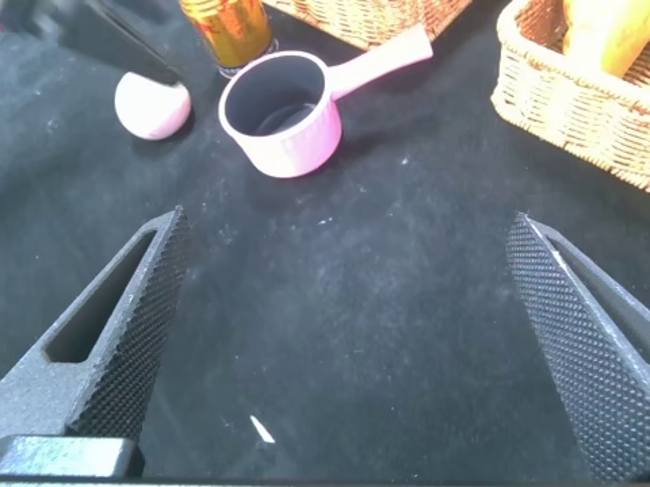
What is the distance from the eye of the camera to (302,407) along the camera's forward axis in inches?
10.86

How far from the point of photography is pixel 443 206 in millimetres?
309

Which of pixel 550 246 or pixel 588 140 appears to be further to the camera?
pixel 588 140

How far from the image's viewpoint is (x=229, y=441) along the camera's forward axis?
279 millimetres

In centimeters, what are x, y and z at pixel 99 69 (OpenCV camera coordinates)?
(-26.4, -20.4, 50.8)

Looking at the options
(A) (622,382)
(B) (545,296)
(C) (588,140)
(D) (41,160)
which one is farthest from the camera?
(D) (41,160)

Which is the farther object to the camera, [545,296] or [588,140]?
[588,140]

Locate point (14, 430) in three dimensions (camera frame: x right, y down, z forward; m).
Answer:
(-0.050, 0.030, 0.069)

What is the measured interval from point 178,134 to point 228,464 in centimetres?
29.6

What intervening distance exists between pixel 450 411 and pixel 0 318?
38.6cm

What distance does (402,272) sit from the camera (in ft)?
0.972

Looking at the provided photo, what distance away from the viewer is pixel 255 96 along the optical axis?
36.8cm

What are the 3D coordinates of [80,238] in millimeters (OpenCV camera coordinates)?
(-224, -4, 396)

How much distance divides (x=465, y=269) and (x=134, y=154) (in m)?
0.327

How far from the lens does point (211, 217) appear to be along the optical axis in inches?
14.32

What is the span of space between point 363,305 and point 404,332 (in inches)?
1.28

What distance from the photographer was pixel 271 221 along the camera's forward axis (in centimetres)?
34.4

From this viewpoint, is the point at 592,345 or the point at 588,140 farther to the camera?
the point at 588,140

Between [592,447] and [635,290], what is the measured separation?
202mm

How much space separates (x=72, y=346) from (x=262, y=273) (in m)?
0.239

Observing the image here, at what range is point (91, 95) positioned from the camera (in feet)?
1.606

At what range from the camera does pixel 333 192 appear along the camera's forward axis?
34.0 cm

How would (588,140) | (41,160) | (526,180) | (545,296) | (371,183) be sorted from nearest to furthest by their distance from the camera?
(545,296) → (588,140) → (526,180) → (371,183) → (41,160)
